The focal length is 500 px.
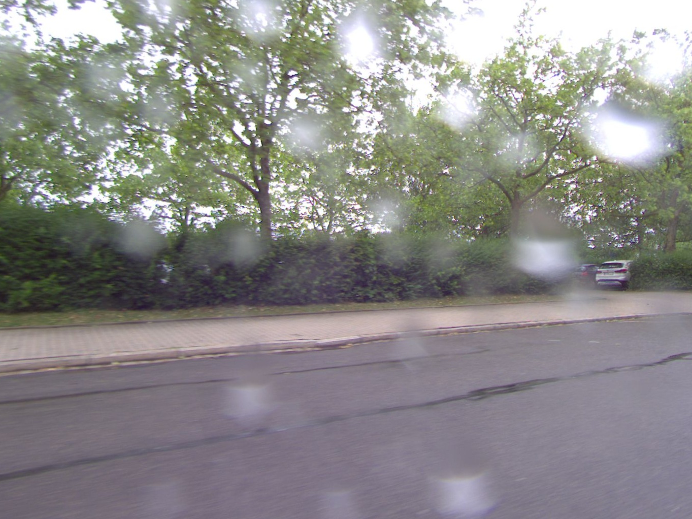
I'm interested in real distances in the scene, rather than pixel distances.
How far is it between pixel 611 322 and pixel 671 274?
1411cm

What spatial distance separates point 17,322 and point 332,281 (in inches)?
300

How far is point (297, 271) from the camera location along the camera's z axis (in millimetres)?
14095

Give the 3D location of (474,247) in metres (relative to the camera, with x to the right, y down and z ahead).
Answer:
(4.49, -0.43, 17.47)

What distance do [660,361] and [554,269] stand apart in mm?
12138

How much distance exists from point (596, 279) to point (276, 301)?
20.6 m

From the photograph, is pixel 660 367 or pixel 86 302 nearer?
pixel 660 367

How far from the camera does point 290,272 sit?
1407 centimetres

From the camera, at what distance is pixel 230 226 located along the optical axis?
44.8 feet

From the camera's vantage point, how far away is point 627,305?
16.1 meters

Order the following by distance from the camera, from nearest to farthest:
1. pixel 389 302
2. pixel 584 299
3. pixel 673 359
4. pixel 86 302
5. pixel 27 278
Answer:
pixel 673 359
pixel 27 278
pixel 86 302
pixel 389 302
pixel 584 299

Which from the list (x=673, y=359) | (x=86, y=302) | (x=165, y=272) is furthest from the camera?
(x=165, y=272)

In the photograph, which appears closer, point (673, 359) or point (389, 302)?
point (673, 359)

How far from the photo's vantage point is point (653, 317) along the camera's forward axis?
13.7 metres

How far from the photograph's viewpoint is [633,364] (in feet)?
23.7

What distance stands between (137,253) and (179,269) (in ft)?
3.75

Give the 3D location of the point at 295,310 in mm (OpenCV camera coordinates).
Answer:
(-1305, 1239, 12856)

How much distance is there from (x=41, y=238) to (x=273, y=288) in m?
5.69

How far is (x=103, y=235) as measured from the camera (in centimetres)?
1210

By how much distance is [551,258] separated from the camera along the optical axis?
1914 centimetres

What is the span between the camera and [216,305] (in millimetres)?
13156

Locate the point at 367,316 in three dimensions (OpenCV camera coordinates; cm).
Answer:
(53, 135, 1228)

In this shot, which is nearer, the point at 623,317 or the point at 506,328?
the point at 506,328
